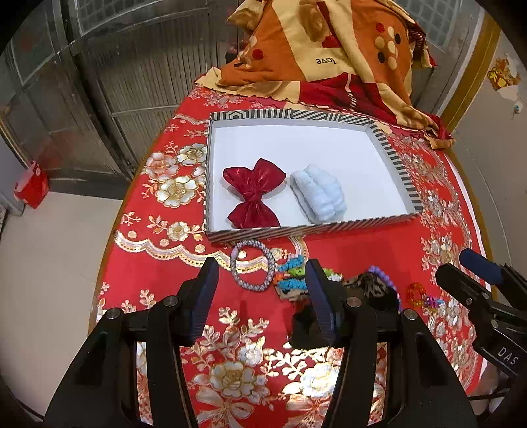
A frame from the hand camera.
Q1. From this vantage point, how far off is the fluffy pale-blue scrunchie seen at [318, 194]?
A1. around 0.241 m

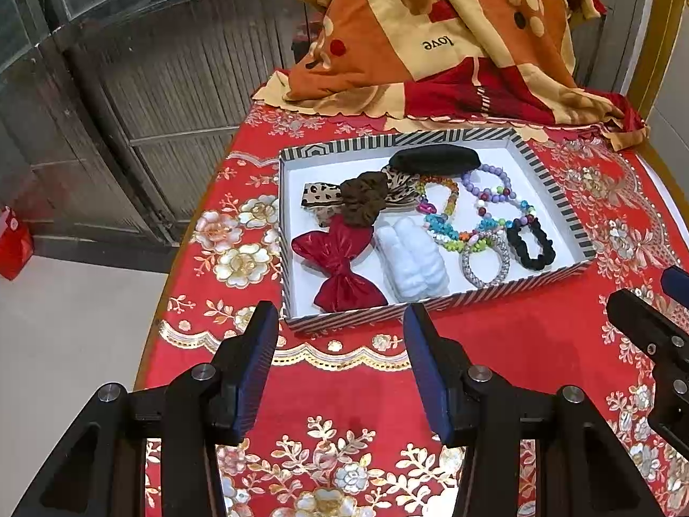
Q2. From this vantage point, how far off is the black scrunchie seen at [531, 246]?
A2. around 0.327 m

